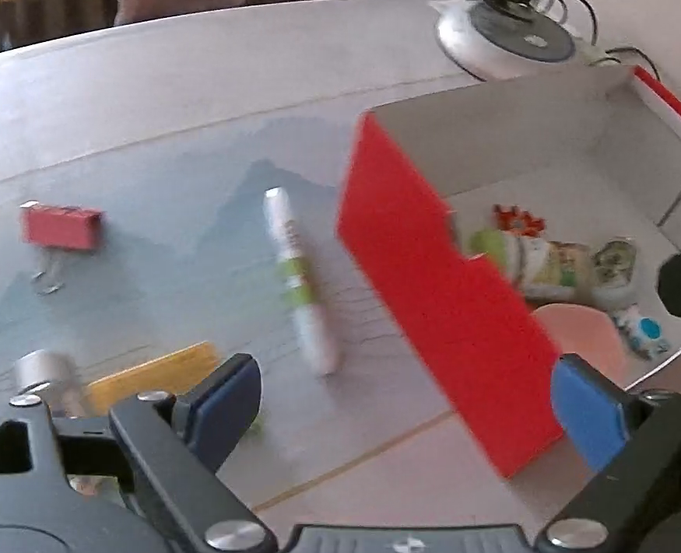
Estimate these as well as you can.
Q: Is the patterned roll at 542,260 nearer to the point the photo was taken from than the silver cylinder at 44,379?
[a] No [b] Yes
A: [a]
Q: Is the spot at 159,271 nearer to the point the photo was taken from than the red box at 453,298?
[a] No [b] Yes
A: [a]
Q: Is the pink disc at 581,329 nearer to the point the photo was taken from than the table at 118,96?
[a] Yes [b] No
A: [a]
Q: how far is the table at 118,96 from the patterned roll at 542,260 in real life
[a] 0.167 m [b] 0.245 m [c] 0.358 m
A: [c]
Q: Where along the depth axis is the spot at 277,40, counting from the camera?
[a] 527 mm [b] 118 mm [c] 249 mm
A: [a]
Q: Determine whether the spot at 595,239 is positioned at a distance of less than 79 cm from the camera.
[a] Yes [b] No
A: [a]
